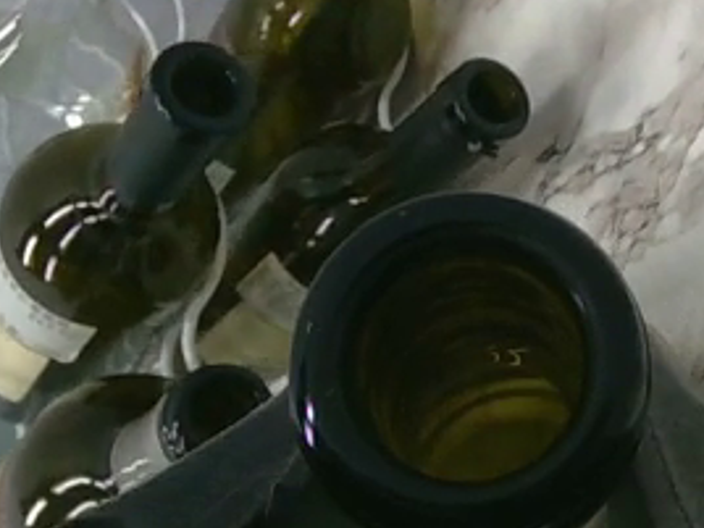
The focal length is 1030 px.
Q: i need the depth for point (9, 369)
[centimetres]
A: About 44.7 centimetres
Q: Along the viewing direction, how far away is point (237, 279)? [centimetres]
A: About 44.5 centimetres
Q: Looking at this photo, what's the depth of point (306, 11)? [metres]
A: About 0.417 metres
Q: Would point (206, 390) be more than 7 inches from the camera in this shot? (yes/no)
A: Yes
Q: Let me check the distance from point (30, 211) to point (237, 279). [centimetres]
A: About 10.1 centimetres
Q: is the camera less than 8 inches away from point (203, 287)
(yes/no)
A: No
